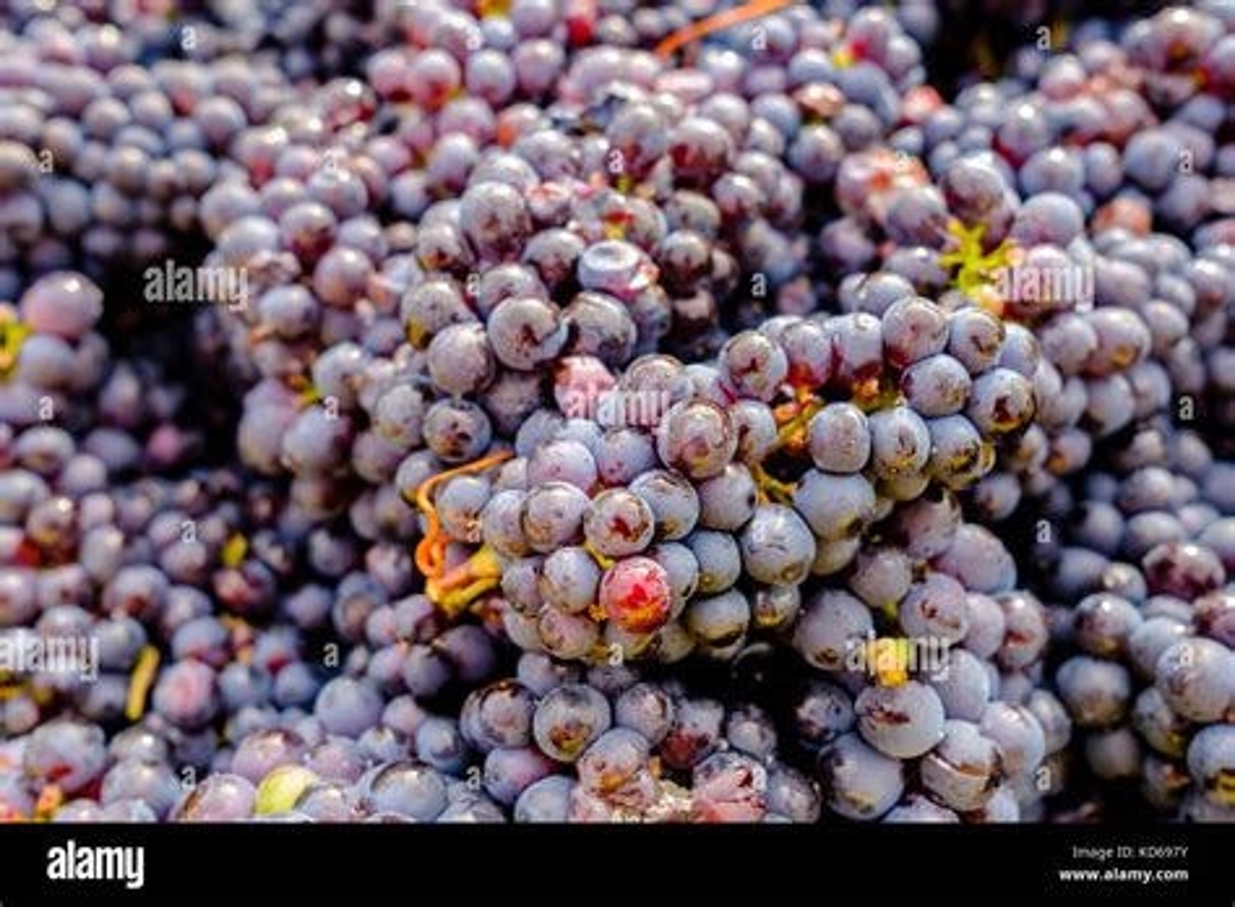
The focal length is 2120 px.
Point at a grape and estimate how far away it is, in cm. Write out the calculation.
Location: (962, 767)
Endpoints: (962, 811), (965, 723)
Size in the image = sqrt((965 - 962)^2 + (811 - 723)^2) = 88 px
Actual size ≈ 1.5 cm
Distance from the camera = focal length * actual size / size in the image = 2120 * 1.5 / 88 = 36.1 cm
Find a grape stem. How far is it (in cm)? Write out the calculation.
Location: (431, 514)
Endpoints: (418, 569), (478, 460)
Size in the image = sqrt((478 - 418)^2 + (569 - 460)^2) = 124 px
Actual size ≈ 2.2 cm
Distance from the camera = focal length * actual size / size in the image = 2120 * 2.2 / 124 = 37.6 cm
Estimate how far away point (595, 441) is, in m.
0.347
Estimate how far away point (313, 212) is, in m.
0.409
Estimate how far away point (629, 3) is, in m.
0.445
